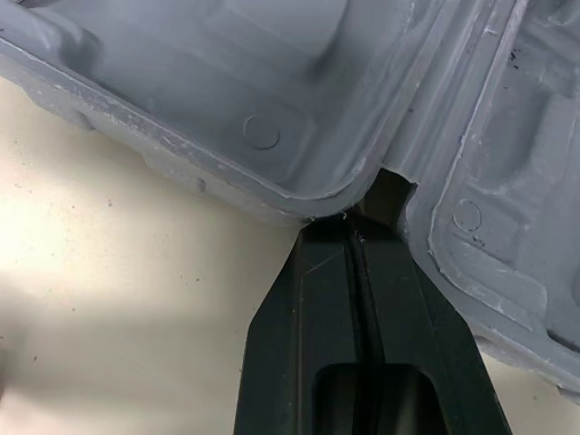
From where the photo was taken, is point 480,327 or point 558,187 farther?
point 558,187

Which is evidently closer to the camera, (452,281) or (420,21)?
(452,281)

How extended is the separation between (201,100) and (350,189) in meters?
0.036

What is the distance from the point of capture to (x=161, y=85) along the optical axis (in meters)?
0.090

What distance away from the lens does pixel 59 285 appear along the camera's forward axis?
8.6cm

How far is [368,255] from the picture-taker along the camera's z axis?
0.077m

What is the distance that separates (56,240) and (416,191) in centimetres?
6.9

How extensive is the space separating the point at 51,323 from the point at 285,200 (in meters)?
0.048

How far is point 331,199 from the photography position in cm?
8.5

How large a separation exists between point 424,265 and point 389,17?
0.063 metres

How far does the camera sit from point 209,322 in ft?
0.286

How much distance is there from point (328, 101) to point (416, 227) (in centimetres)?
3.5

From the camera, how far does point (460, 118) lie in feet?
0.302

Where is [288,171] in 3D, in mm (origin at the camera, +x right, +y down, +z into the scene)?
(0, -10, 94)

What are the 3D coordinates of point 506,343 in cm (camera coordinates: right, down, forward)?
(4.0, 2.3, 8.3)

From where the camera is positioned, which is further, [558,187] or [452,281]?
[558,187]

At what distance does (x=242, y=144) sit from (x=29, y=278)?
0.047 m

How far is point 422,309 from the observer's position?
6.6 centimetres

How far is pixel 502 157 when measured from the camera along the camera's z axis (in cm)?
10.4

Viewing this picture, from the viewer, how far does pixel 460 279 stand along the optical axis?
8.2cm

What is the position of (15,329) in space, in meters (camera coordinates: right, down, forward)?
(-0.049, 0.020, 0.082)
